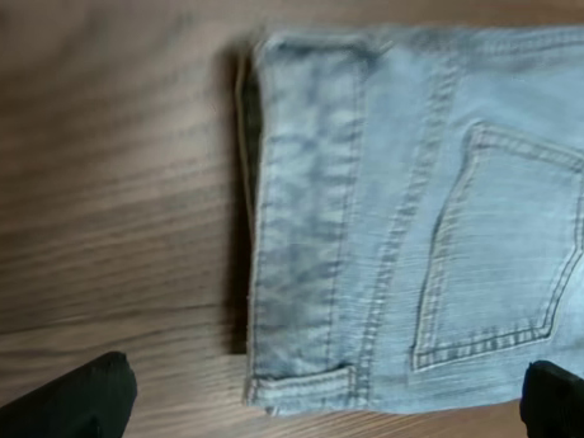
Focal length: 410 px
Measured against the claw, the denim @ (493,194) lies right.
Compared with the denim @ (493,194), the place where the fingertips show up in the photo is lower.
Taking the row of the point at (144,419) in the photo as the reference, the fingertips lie above it.
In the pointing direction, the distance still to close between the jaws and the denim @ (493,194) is 5.9 in.
